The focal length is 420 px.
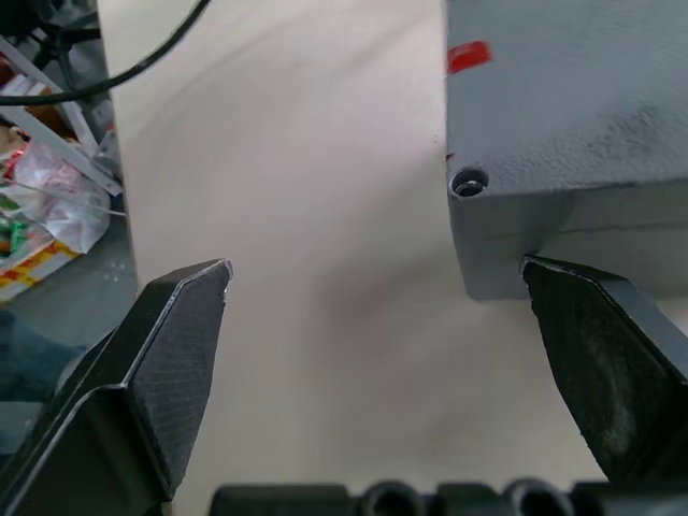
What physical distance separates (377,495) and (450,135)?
69 millimetres

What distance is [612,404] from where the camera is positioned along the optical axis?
6.9cm

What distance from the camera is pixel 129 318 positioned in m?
0.069

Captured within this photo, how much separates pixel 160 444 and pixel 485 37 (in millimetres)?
108

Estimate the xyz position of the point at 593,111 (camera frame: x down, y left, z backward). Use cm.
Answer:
(-2.8, -4.9, -8.1)

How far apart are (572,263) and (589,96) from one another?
0.111ft

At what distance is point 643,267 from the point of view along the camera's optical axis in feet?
0.326

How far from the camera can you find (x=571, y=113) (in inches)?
3.24

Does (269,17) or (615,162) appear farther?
(269,17)

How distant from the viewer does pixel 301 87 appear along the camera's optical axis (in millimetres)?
213

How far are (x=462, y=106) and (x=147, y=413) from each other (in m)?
0.085

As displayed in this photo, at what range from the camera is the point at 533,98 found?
0.087 metres

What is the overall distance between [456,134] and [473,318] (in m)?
0.055

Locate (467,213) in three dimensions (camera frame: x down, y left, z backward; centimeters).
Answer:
(-0.8, -2.4, -8.1)

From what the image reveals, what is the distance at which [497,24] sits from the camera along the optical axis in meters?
0.100

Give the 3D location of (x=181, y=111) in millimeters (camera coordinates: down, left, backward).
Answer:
(-83, 95, -244)

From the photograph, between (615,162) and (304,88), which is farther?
(304,88)

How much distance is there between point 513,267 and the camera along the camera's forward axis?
0.343 feet

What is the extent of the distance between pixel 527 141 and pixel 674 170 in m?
0.025

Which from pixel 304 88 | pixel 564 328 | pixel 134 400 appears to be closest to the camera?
pixel 134 400

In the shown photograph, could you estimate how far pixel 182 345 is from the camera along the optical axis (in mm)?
73

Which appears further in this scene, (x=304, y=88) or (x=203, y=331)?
(x=304, y=88)

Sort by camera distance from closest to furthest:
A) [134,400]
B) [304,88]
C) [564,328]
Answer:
[134,400] < [564,328] < [304,88]
